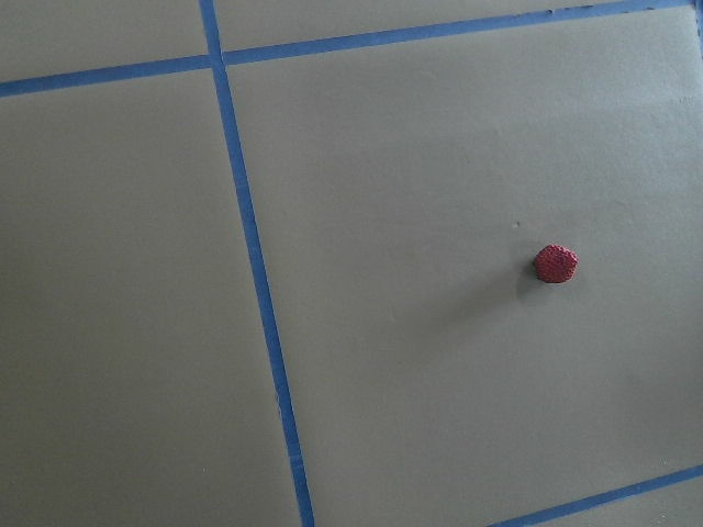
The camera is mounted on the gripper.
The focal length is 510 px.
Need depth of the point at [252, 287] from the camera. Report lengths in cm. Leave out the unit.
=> 37.5
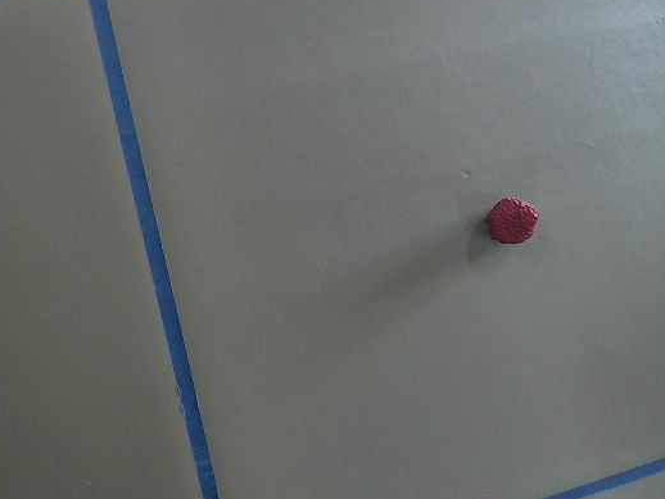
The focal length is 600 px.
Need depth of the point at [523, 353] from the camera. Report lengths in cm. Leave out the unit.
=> 40.9
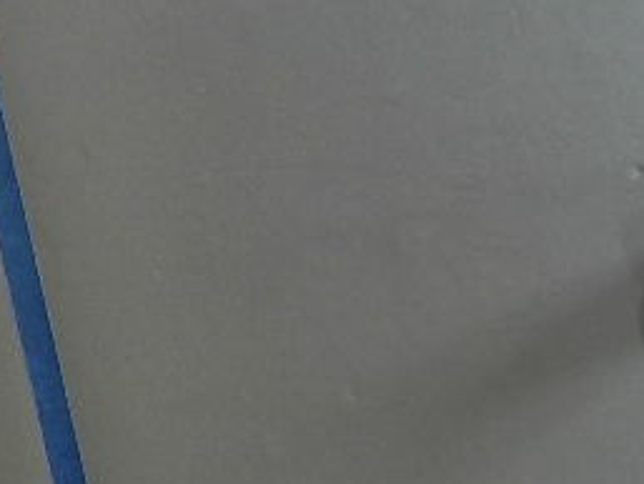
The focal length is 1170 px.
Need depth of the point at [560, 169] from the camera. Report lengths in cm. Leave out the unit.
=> 38.9
